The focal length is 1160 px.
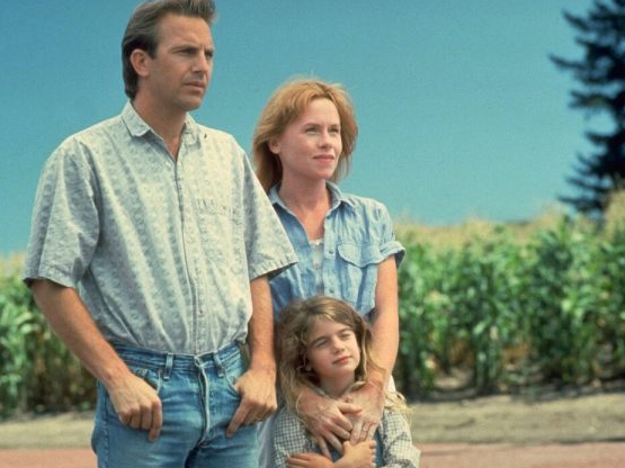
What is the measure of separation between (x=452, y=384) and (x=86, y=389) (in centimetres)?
409

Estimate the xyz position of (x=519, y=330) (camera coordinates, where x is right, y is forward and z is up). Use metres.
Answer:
(1.88, 10.57, -0.87)

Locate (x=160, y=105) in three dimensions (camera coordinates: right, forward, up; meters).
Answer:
(-0.37, 2.84, 0.31)

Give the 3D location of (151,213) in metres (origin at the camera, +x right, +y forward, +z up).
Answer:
(-0.38, 2.75, 0.05)

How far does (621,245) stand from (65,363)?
235 inches

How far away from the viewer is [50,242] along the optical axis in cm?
268

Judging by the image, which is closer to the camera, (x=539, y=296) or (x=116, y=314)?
(x=116, y=314)

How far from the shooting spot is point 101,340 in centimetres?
265

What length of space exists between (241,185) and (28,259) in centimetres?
56

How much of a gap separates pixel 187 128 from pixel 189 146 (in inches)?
2.3

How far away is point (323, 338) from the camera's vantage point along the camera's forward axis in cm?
316

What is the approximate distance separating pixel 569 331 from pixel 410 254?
1.60 meters

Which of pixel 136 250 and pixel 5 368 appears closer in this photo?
pixel 136 250

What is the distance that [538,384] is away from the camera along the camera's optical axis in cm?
1059

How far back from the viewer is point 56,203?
2708 mm

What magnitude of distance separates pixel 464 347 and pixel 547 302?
1220 millimetres

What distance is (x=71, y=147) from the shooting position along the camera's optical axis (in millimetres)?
2775

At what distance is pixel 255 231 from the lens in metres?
2.97

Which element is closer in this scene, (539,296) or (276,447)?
(276,447)

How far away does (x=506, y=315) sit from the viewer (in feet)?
34.3

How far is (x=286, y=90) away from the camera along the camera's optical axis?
3.48 m

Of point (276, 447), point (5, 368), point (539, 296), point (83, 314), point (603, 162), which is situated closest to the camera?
point (83, 314)

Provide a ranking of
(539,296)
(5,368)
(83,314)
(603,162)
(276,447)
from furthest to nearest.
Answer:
(603,162) > (5,368) > (539,296) > (276,447) > (83,314)
